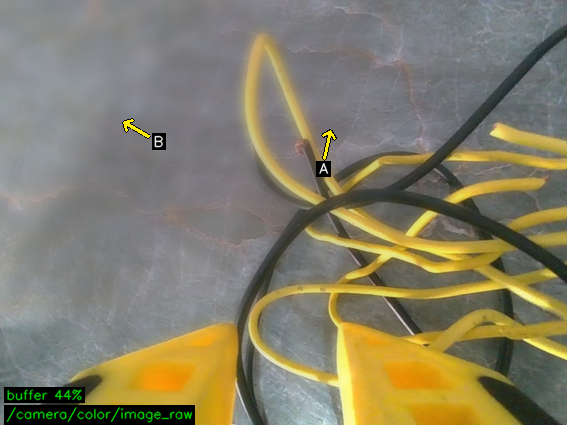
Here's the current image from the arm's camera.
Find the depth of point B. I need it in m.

0.206 m

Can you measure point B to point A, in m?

0.133 m

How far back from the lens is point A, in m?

0.142 m

